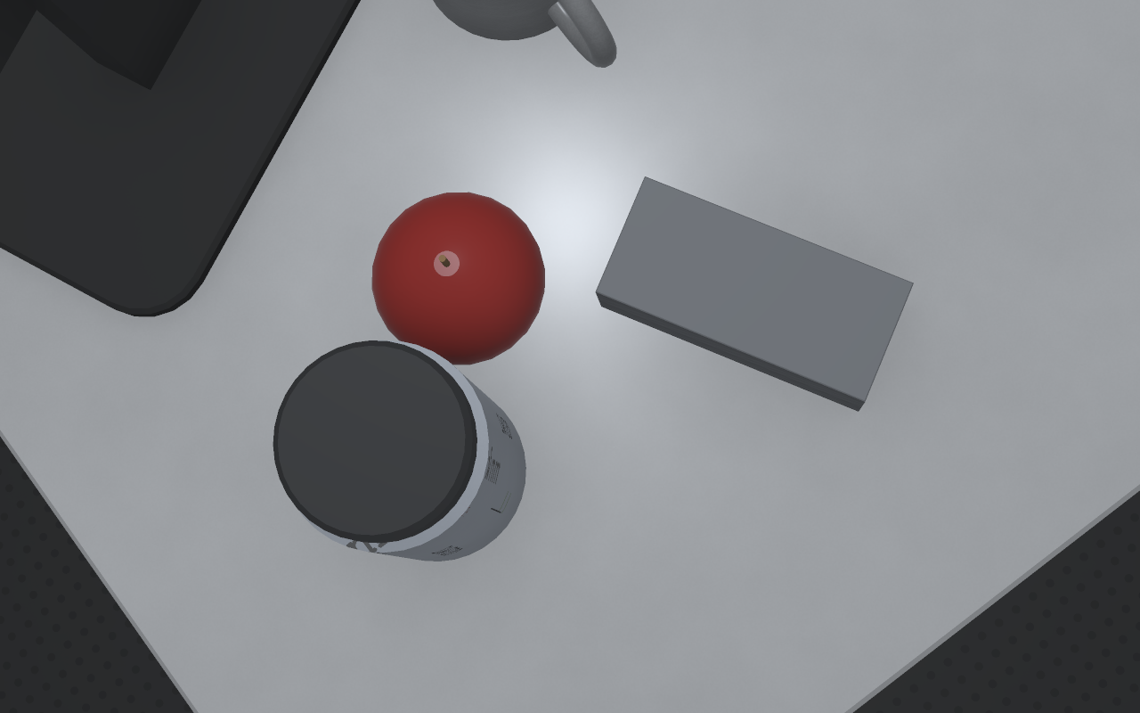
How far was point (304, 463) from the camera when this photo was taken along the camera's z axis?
56.4 cm

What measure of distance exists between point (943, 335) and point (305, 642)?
0.882 feet

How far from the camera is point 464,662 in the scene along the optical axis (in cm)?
68.8

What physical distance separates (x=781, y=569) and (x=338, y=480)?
0.647 feet

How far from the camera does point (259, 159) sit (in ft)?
2.334

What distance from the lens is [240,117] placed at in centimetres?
71.4

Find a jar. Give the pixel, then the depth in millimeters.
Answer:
(398, 453), 562 millimeters

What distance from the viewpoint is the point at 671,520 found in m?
0.688

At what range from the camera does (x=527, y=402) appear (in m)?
0.699

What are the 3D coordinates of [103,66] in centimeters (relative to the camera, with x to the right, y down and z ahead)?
(-18.5, -11.5, 72.2)

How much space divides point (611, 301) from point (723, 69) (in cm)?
10.7

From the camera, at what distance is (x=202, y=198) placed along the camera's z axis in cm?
71.1

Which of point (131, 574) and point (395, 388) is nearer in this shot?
point (395, 388)

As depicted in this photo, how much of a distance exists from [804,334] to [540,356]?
10.5 cm

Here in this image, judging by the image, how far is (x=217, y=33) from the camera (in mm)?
720

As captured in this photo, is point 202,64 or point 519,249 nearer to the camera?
point 519,249

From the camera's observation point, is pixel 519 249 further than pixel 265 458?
No

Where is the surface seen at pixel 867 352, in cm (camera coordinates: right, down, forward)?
(10.8, -0.1, 65.7)
